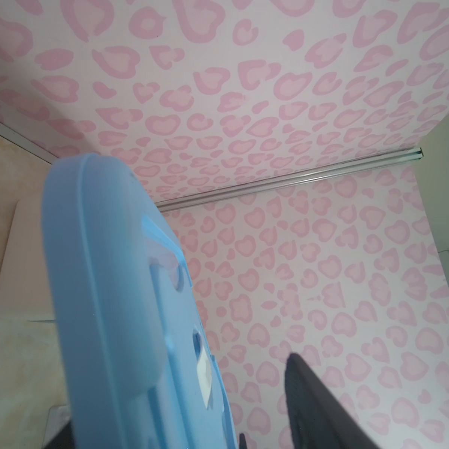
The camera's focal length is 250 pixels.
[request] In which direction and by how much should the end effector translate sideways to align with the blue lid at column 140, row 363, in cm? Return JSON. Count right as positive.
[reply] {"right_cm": -1.4}
